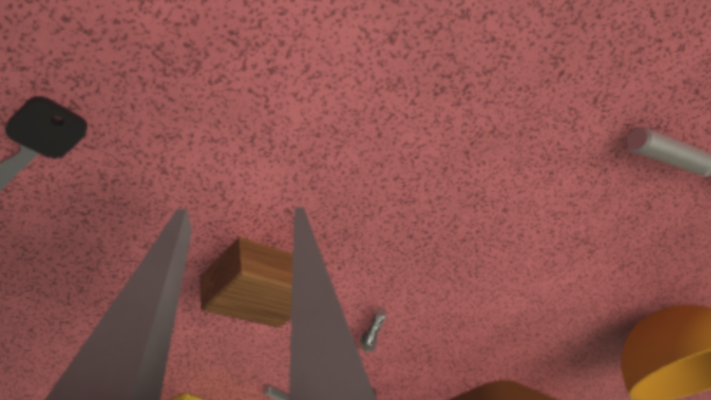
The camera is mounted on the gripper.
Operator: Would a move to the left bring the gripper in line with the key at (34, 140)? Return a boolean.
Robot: true
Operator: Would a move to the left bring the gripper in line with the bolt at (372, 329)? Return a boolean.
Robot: false
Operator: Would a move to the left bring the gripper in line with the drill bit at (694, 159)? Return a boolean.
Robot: false
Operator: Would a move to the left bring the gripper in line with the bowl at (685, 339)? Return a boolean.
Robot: false
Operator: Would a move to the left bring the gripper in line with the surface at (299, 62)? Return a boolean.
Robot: false
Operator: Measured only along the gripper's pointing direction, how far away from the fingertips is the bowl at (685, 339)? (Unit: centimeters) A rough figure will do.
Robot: 6 centimeters
